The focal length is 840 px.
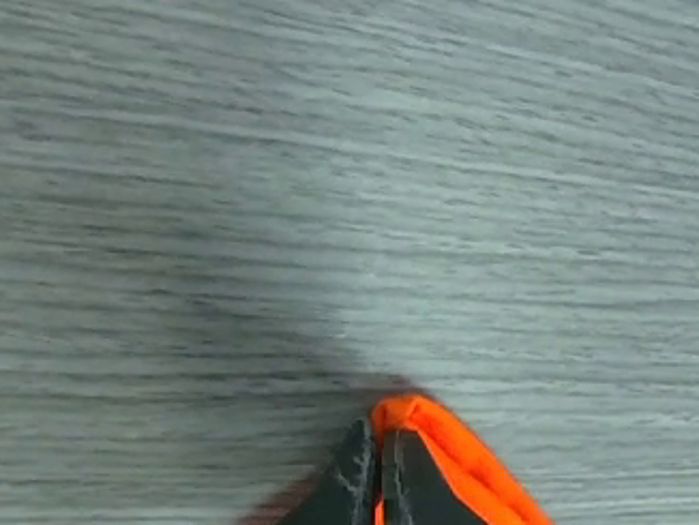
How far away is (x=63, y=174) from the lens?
4.86 inches

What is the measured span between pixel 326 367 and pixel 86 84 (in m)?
0.06

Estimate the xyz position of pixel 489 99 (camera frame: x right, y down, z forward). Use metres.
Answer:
(0.023, -0.027, 0.141)

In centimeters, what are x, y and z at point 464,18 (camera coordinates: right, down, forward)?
(1.8, -3.9, 13.6)

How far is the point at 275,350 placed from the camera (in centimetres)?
14.0

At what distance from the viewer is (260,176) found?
132mm

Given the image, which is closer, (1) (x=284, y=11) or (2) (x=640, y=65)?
(1) (x=284, y=11)

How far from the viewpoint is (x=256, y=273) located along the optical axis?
0.14m

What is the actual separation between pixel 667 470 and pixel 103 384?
0.391 feet

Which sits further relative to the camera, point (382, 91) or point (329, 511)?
point (382, 91)

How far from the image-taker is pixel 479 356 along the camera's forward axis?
0.503 feet

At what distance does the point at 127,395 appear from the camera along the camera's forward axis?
13.4 cm

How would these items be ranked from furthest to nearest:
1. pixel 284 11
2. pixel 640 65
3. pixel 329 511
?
1. pixel 640 65
2. pixel 284 11
3. pixel 329 511

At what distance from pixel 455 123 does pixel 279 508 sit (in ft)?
0.24

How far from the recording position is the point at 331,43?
0.13 metres

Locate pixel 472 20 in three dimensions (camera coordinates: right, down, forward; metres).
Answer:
(0.020, -0.038, 0.137)

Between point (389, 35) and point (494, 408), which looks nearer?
point (389, 35)

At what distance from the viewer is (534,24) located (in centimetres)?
14.0

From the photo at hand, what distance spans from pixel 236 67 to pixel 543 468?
9.7cm

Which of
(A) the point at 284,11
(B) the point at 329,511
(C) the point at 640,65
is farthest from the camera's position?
(C) the point at 640,65

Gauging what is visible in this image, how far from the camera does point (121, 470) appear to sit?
137mm

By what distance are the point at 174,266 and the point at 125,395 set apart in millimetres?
22

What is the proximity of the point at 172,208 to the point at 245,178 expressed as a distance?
12mm
